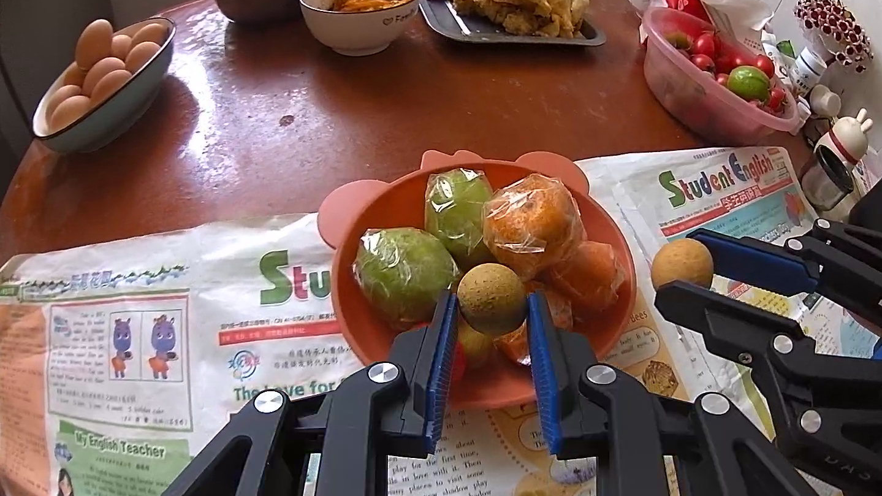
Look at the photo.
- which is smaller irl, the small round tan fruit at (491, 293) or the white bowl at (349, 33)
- The small round tan fruit
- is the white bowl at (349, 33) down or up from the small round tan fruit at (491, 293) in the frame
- Up
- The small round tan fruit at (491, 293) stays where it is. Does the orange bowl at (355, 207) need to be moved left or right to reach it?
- Right
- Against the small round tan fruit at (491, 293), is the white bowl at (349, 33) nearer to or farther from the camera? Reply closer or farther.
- Farther
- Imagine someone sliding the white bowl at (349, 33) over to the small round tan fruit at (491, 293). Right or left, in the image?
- Right
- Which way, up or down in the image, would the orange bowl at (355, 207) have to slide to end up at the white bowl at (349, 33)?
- Up
